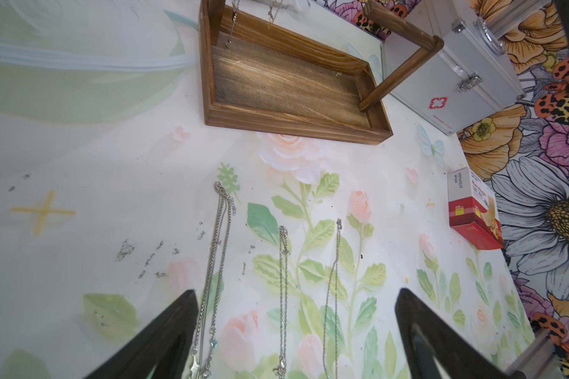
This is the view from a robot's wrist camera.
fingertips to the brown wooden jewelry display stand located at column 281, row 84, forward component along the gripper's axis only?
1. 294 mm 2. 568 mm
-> 1.
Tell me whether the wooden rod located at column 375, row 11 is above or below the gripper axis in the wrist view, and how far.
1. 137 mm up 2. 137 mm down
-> 1.
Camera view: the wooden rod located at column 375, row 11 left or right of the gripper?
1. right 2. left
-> 1.
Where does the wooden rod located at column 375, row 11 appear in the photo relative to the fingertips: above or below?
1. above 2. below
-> 1.
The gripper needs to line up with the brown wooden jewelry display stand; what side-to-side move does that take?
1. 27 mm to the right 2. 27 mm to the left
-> 2.
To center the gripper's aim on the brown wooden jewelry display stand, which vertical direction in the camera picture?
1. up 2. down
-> 1.
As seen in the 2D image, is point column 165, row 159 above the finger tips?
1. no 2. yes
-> 2.
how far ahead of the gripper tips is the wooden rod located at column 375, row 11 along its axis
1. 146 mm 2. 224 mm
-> 2.
